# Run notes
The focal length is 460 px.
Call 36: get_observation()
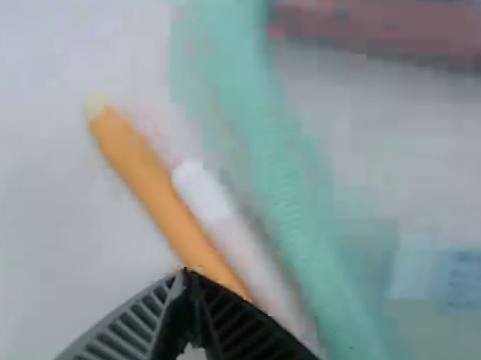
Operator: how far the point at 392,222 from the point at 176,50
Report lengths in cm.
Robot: 7 cm.
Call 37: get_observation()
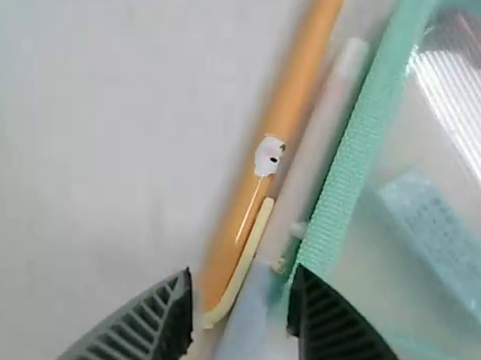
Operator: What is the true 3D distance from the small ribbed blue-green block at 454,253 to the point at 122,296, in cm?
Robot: 12 cm.
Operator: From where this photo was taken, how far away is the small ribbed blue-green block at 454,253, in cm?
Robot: 16 cm.
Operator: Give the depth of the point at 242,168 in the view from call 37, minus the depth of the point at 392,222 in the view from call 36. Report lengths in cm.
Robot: 6 cm.
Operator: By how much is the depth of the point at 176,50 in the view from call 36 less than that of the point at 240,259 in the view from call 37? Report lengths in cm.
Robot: 5 cm.
